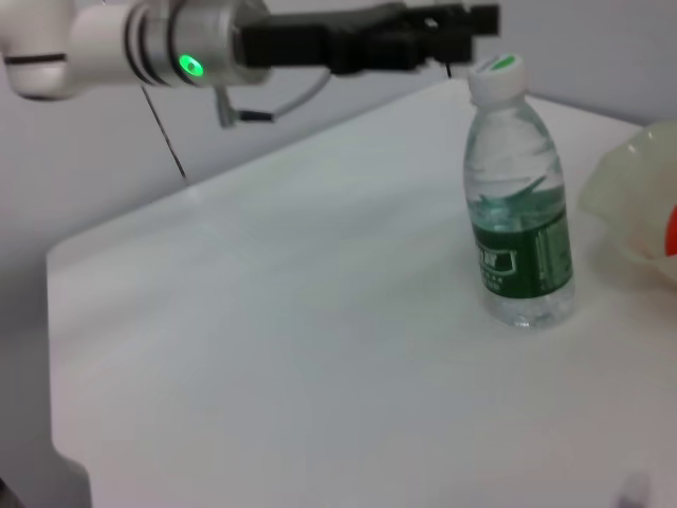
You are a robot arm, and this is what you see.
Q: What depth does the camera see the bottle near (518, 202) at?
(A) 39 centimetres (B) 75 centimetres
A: (A) 39 centimetres
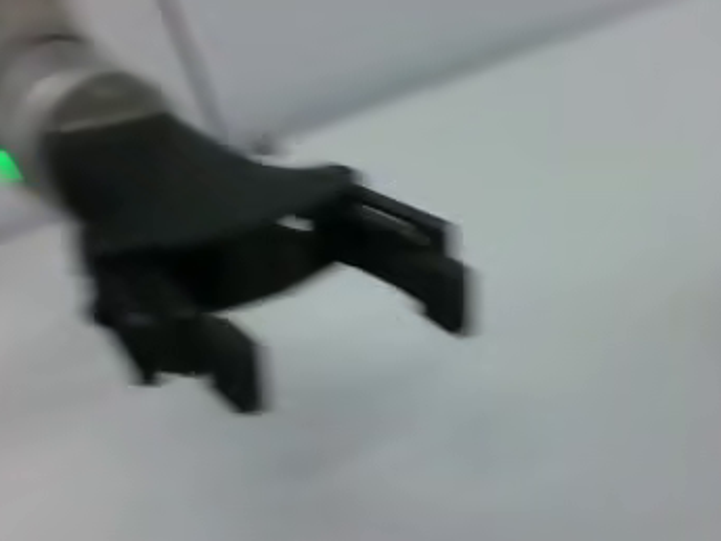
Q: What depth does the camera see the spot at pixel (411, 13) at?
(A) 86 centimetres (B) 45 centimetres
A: (A) 86 centimetres
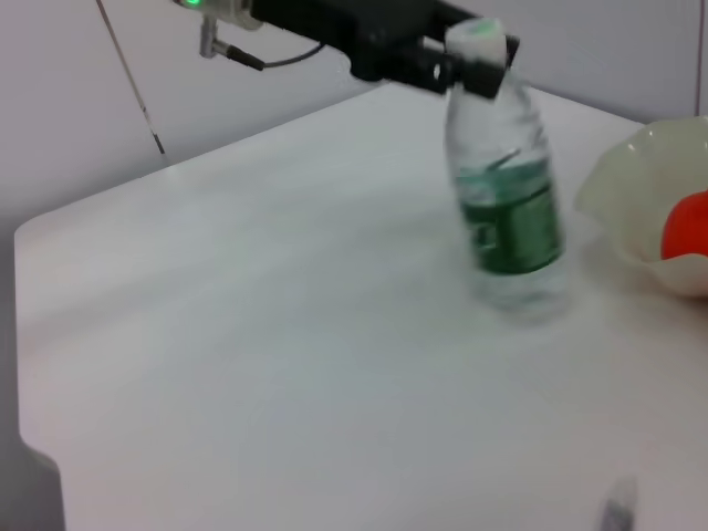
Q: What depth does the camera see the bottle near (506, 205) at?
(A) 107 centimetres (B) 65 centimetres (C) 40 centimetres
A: (C) 40 centimetres
